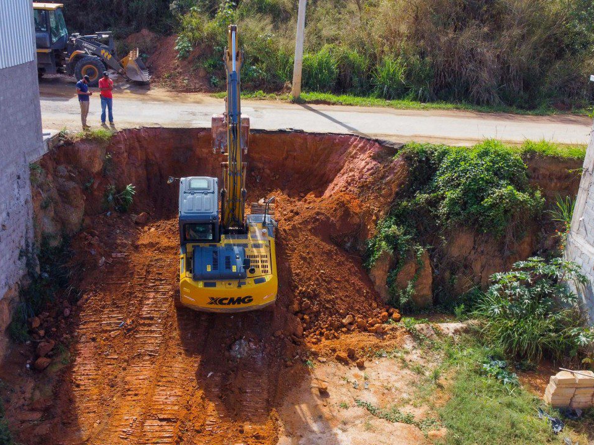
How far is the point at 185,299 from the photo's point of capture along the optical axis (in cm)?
1200

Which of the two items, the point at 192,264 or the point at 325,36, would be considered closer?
the point at 192,264

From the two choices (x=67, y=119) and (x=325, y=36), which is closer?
(x=67, y=119)

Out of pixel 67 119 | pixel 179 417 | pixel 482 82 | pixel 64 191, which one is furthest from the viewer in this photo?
pixel 482 82

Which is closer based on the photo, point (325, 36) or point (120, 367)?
point (120, 367)

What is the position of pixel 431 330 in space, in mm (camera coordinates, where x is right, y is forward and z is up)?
(3284, 13916, -2656)

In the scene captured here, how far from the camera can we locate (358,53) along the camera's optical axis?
23.0 metres

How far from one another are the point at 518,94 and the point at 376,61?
573 cm

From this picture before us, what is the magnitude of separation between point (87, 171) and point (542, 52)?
18.3 m

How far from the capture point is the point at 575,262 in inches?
542

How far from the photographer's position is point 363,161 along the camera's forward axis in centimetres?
1655

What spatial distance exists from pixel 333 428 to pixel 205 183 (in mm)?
5813

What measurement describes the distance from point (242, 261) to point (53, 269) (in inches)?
202

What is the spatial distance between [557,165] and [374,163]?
5193mm

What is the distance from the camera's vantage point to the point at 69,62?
20662mm

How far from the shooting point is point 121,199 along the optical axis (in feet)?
52.5

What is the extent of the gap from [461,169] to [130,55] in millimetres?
13534

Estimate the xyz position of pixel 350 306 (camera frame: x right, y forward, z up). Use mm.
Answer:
(1383, 14673, -2175)

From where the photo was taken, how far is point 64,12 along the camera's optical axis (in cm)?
2600

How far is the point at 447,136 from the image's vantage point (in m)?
17.7

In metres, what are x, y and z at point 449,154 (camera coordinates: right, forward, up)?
(4.31, 16.12, 1.92)

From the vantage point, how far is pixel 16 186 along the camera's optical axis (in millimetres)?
12402

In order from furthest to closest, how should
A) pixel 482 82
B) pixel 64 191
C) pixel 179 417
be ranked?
pixel 482 82, pixel 64 191, pixel 179 417
